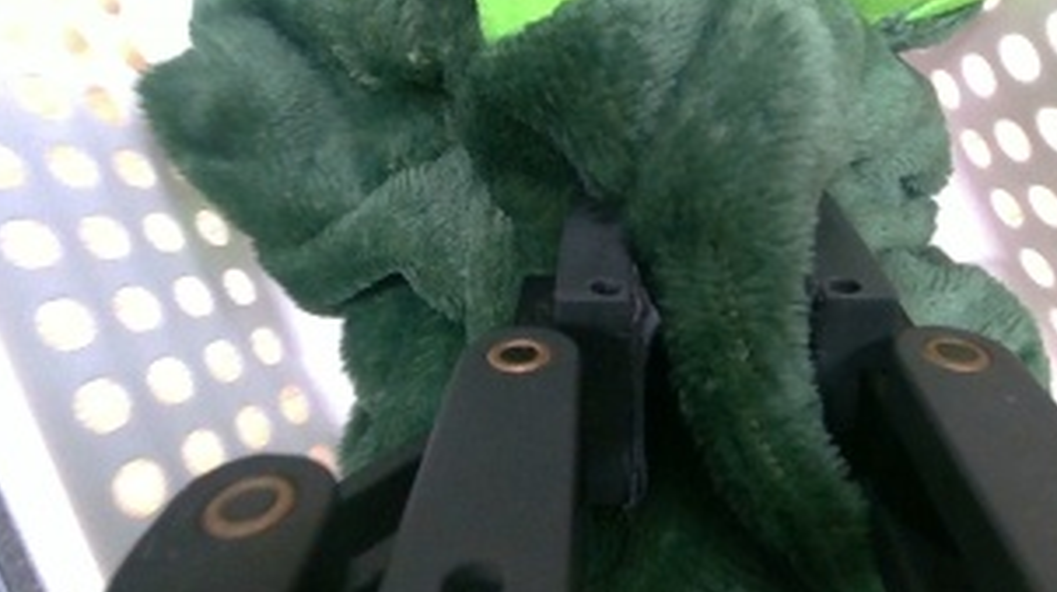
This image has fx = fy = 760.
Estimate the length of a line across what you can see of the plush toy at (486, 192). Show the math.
Actual size ≈ 11.7 cm
Edge pixels: (208, 192), (932, 192)
Size in the image = 932 − 208 = 724 px
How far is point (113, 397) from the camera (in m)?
0.12
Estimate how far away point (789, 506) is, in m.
0.07
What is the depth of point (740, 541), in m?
0.07
